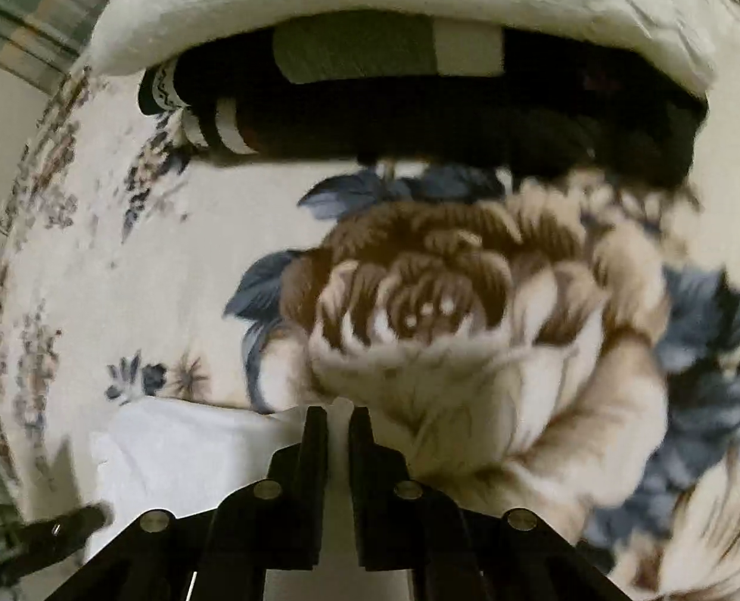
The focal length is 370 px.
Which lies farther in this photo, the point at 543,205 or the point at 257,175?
the point at 257,175

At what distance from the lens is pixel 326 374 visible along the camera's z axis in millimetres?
189

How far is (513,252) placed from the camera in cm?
16.4

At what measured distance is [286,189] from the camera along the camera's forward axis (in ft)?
0.76

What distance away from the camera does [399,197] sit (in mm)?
198

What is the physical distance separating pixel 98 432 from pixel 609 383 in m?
0.38

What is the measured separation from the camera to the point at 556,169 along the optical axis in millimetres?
161

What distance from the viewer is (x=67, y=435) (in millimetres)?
278

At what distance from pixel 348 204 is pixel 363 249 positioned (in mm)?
33

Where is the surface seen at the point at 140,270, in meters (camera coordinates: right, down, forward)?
(-0.197, -0.029, 0.274)

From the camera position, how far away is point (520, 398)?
147mm

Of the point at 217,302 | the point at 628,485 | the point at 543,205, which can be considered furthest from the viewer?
the point at 217,302

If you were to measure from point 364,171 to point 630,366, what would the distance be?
0.18m

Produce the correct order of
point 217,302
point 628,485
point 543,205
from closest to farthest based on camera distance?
point 628,485
point 543,205
point 217,302

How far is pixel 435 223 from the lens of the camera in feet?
0.61

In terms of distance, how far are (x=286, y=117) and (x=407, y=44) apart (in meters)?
0.10

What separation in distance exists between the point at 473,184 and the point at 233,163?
7.19 inches

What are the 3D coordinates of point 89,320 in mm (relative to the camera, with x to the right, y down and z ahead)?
(-284, 17, 295)

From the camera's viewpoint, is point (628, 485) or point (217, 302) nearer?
point (628, 485)

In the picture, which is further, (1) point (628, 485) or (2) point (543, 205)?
(2) point (543, 205)

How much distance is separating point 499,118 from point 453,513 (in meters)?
0.16

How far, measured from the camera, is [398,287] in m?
0.18

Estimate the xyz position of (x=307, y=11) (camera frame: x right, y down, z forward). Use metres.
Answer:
(-0.023, -0.126, 0.120)
